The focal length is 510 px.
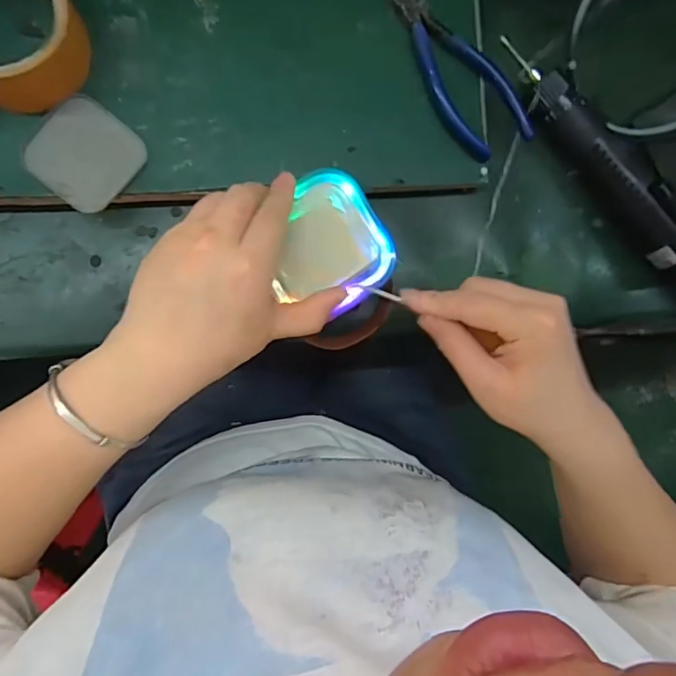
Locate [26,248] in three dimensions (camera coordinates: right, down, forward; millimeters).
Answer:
(-225, -64, 369)

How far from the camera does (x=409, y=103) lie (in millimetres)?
386

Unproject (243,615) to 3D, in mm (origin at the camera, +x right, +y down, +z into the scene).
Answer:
(-46, 135, 243)

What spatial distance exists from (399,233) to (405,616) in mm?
275

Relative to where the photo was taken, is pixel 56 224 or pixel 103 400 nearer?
pixel 103 400

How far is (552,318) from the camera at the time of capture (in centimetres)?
29.2

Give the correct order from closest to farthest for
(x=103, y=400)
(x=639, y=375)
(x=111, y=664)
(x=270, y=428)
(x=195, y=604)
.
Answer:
(x=111, y=664) → (x=195, y=604) → (x=103, y=400) → (x=270, y=428) → (x=639, y=375)

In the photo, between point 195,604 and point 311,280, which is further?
point 311,280

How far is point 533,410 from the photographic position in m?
0.311

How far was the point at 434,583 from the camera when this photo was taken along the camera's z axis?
0.889 feet

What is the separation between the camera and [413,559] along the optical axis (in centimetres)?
28.0

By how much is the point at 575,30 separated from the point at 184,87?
0.982ft

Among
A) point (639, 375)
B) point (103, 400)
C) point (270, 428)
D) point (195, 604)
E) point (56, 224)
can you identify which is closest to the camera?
point (195, 604)

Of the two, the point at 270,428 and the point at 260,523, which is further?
the point at 270,428

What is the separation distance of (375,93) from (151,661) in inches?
14.87

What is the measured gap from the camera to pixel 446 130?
391mm

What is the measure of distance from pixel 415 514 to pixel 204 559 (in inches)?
4.84

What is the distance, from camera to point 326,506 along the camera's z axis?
0.981 ft

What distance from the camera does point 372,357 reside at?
0.544 m

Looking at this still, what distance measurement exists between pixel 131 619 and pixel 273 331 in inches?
6.37

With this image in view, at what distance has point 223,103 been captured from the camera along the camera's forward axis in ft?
1.204

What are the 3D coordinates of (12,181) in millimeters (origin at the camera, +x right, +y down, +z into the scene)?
(-218, -105, 344)

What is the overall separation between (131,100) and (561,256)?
350 mm
